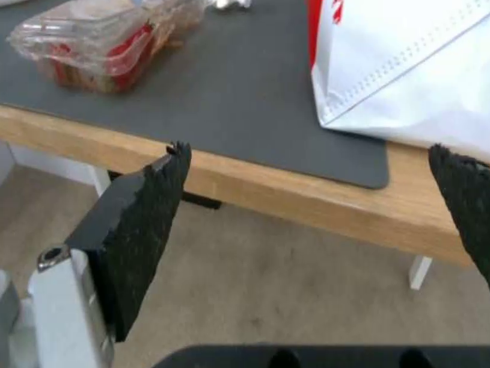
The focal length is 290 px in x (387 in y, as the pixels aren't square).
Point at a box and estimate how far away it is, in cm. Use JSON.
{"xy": [107, 28], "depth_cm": 27.3}
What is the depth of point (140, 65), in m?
0.286
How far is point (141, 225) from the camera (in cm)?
9.4
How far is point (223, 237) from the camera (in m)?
1.080
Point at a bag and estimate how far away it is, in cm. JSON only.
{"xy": [449, 39], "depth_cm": 19.7}
